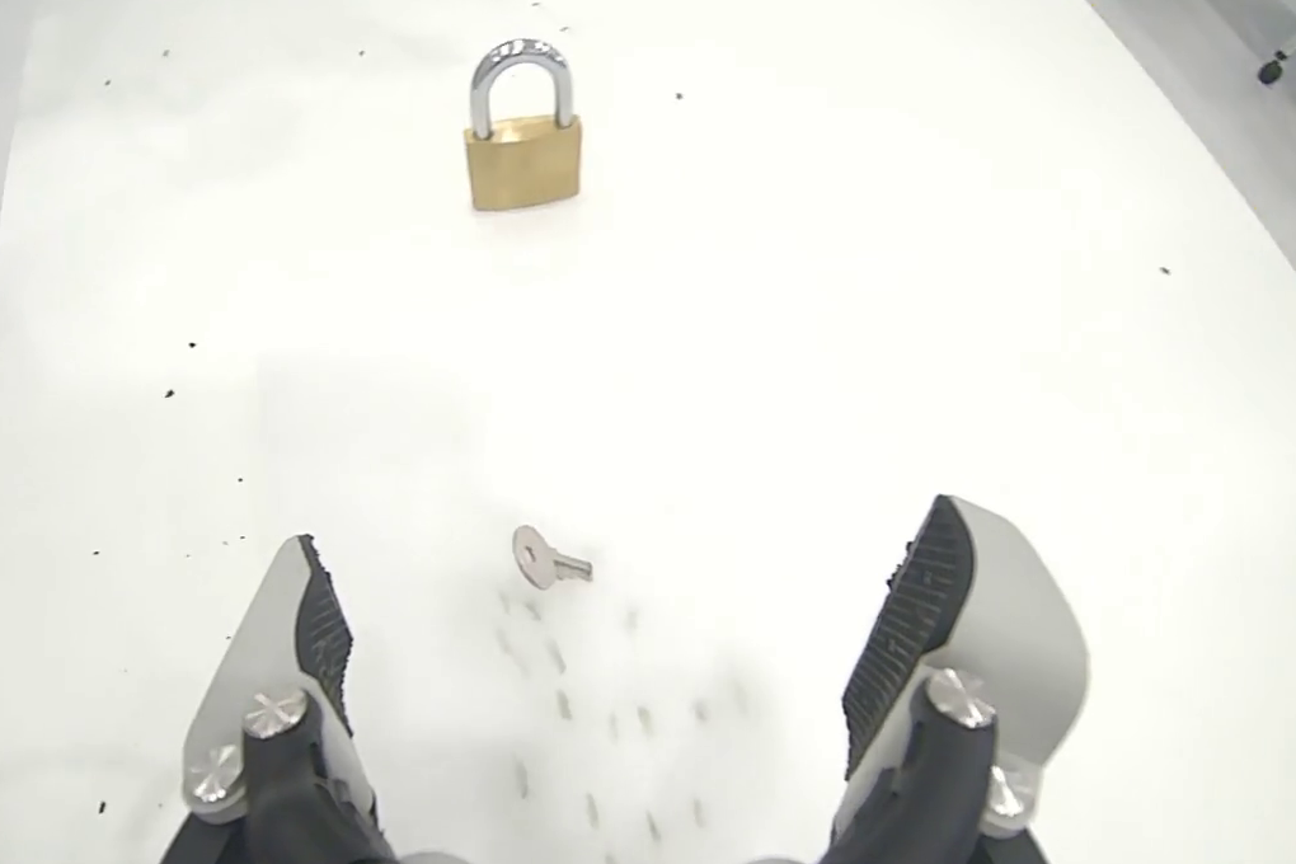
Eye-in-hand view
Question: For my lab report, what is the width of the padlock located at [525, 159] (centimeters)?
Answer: 4.1 centimeters.

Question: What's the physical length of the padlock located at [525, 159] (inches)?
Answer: 2.3 inches.

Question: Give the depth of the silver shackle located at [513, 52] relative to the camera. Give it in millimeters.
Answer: 193 millimeters.

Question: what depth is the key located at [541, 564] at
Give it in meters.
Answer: 0.191 meters.

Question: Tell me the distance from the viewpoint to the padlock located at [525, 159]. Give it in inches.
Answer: 9.0 inches.

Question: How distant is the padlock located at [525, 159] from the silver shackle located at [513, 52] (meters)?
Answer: 0.039 meters.

